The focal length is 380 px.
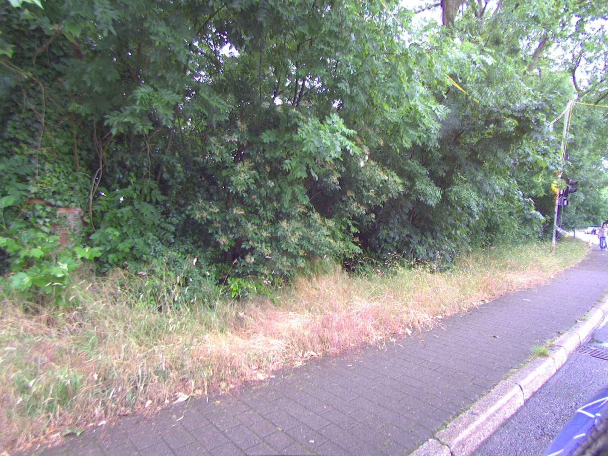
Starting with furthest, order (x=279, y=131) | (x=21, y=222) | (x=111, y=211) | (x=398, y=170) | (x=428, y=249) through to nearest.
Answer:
(x=428, y=249)
(x=398, y=170)
(x=279, y=131)
(x=111, y=211)
(x=21, y=222)

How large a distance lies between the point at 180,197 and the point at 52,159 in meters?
1.46

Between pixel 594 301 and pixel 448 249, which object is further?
pixel 448 249

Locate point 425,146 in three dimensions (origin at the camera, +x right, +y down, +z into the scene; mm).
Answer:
(2261, -1477, 7175)

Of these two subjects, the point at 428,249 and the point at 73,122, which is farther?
the point at 428,249

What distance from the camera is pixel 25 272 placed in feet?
9.58

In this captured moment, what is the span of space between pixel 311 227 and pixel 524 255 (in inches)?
328

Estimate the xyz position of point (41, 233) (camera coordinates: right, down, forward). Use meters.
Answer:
(-2.65, 0.05, 3.69)

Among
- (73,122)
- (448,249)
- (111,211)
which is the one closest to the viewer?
(73,122)

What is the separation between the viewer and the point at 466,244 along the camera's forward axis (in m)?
11.1

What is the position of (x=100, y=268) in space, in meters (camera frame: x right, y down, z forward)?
(-2.30, 0.44, 4.16)

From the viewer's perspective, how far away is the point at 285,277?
5.90 metres

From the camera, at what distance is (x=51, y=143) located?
3772mm

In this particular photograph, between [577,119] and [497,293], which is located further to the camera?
[577,119]

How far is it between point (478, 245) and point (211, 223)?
932 cm

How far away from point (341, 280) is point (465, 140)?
4.55 meters

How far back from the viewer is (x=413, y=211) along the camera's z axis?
9.47 meters

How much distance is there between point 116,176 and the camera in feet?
13.9

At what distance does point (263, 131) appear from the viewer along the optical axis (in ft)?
14.3

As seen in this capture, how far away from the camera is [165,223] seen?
468 cm

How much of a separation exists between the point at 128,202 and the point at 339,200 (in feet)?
11.8

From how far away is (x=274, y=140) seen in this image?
450cm

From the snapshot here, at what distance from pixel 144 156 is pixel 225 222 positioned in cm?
121
